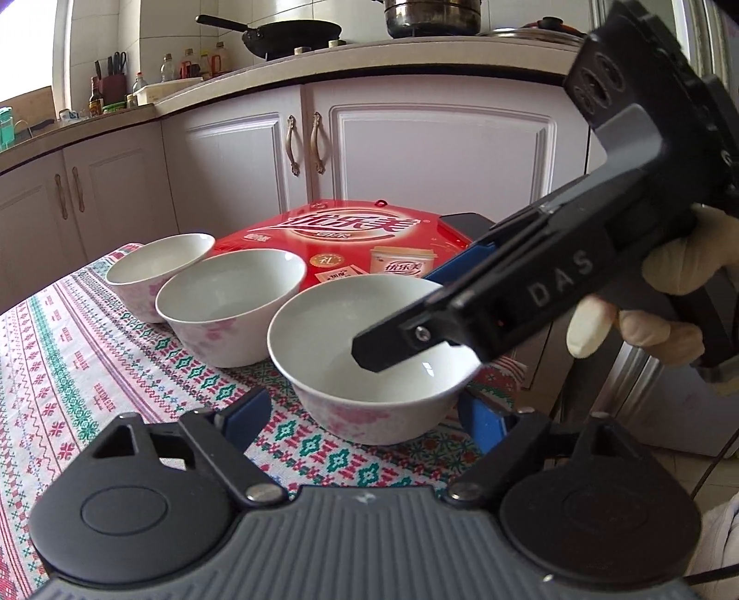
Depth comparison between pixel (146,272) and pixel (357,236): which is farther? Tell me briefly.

Pixel (357,236).

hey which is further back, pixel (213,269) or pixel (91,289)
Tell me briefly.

Pixel (91,289), it's more distant.

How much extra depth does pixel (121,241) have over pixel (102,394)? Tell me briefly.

Roughly 72.0 cm.

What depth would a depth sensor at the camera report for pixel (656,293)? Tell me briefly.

Estimated at 10.1 cm.

